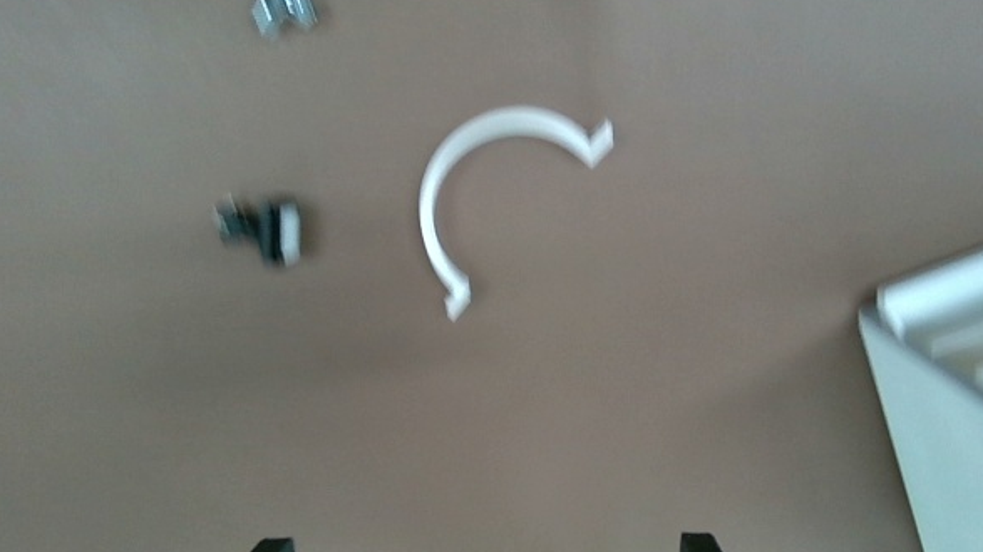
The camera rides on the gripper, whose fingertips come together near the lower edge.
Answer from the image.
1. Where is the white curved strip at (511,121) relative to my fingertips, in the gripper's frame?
Left 0.007 m, up 0.175 m, forward 0.365 m
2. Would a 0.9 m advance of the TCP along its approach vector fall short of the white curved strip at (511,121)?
Nope
